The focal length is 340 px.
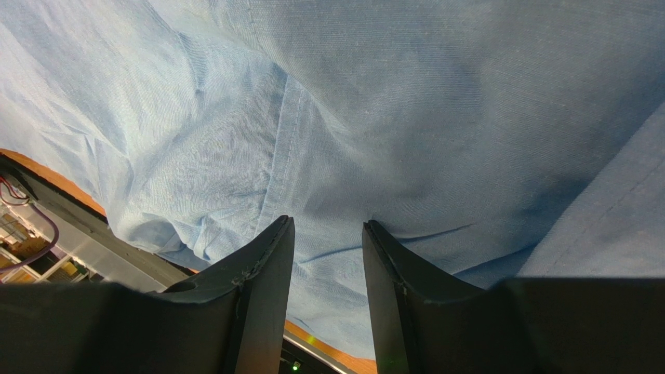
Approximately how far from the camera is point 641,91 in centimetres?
7.4

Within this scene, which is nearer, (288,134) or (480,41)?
(480,41)

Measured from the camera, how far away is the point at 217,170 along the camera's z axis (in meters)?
0.157

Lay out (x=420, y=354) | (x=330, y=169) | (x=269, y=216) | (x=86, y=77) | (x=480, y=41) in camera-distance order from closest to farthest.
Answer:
(x=420, y=354) < (x=480, y=41) < (x=330, y=169) < (x=269, y=216) < (x=86, y=77)

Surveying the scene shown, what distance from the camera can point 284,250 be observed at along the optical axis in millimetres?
124

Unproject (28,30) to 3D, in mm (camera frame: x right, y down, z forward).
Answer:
(-161, -83, 178)

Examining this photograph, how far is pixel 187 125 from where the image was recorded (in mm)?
162

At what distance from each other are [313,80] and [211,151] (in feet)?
0.234

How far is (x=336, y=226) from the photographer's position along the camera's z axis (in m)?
0.148

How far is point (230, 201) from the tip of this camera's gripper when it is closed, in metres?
0.051

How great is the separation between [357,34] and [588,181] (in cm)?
7.6

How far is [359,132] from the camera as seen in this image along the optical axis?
111mm

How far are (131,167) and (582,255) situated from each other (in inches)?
9.73

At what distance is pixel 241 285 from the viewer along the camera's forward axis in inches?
2.96

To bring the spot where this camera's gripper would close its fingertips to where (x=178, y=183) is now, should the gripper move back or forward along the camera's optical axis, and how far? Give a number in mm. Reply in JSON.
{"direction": "forward", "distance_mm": 24}

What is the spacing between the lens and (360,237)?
0.147 m

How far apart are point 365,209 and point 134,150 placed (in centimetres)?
16.3

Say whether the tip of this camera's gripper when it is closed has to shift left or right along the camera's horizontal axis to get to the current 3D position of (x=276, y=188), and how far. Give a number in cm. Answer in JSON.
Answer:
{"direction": "left", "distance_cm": 2.2}

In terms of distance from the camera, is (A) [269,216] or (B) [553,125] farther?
(A) [269,216]

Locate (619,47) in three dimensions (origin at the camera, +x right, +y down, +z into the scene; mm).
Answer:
(62, -29, 70)

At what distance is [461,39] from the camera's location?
3.24 inches

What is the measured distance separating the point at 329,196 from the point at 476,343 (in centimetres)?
10.1

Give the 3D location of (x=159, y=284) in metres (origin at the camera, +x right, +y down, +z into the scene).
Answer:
(-0.270, 0.157, 0.531)

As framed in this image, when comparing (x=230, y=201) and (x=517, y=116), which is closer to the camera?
(x=517, y=116)

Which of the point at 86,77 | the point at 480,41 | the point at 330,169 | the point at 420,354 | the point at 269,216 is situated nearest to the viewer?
the point at 420,354

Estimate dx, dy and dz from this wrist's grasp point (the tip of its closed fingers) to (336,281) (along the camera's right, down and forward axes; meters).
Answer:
(0.005, 0.033, 0.028)

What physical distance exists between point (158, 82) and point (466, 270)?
0.163 m
